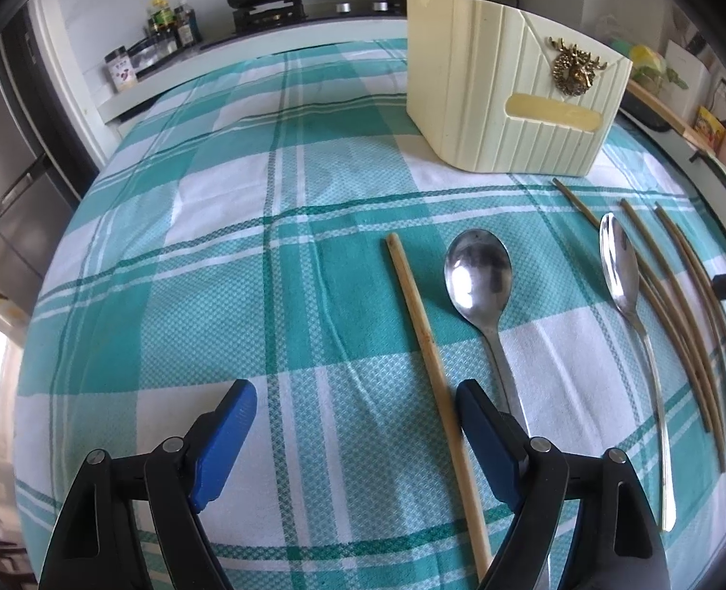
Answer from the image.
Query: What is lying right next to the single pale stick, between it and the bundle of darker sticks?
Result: Two metal spoons are lying between the pale stick and the darker sticks.
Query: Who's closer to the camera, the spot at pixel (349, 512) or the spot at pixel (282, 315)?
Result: spot at pixel (349, 512)
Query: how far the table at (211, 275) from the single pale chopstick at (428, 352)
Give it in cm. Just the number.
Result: 12.2
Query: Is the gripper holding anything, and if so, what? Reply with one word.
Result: Nothing
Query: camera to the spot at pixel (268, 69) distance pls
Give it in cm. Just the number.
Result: 36.9
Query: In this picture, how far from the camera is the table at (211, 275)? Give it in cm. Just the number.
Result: 15.2
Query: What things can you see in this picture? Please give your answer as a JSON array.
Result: ["wooden sticks", "metal spoons", "cream container", "checked tablecloth", "gripper fingers", "jars and bottles"]
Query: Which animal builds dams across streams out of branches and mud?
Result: Beavers build dams across streams out of branches and mud.
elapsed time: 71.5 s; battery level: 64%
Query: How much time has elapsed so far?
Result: The elapsed time is 71.5 seconds.
